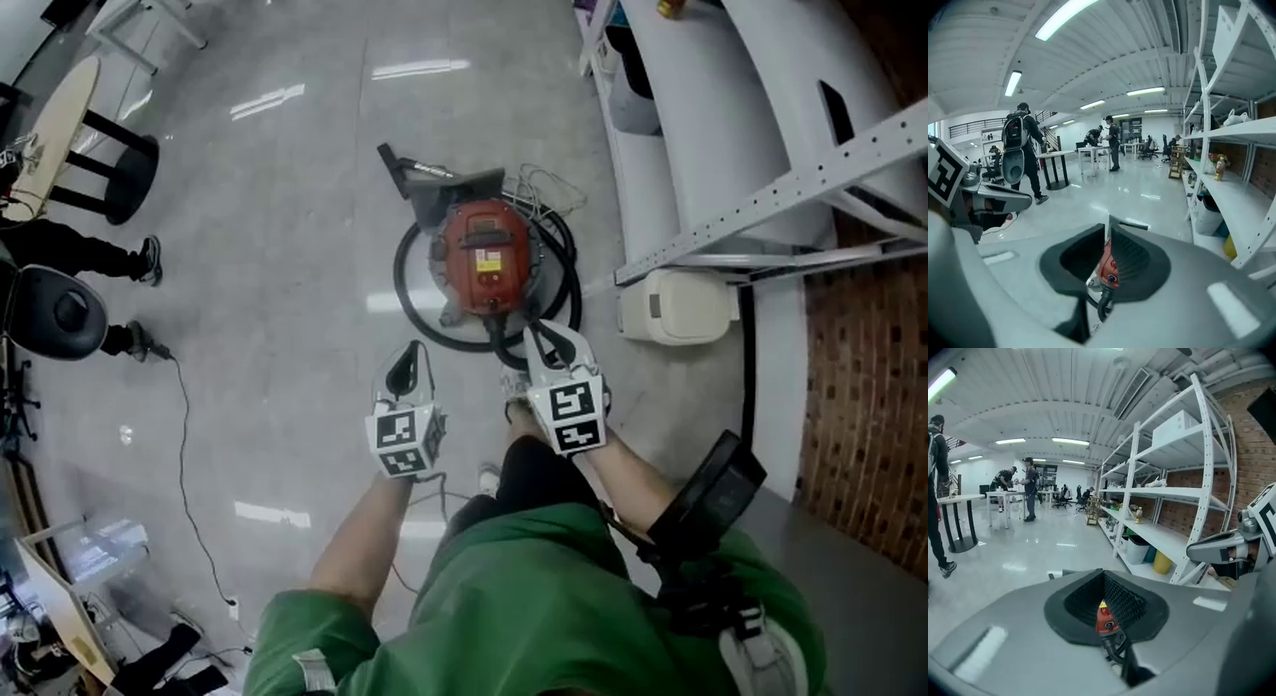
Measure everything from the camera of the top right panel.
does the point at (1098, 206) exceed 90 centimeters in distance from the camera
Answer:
yes
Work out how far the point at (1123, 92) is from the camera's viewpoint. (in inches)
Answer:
133.2 inches
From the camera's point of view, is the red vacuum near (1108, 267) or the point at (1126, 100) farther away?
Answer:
the point at (1126, 100)
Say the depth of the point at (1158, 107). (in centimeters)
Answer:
431.9 centimeters
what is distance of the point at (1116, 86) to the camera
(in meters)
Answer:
2.965 meters
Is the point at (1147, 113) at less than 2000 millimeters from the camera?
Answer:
no
